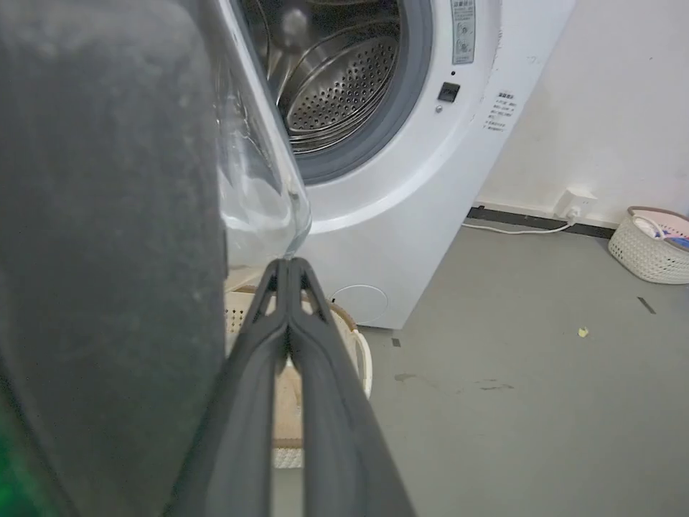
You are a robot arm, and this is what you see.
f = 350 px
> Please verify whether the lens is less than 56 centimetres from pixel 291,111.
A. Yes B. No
B
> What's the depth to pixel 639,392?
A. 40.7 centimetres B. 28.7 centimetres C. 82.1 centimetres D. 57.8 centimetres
C
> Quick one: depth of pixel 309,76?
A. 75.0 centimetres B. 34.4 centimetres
A
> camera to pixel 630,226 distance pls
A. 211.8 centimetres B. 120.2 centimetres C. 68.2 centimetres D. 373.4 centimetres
B
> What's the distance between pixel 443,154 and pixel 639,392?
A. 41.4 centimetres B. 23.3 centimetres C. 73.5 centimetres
C
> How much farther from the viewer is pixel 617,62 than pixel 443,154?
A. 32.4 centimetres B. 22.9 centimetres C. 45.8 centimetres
C
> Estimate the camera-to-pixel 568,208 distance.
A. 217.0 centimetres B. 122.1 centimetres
B
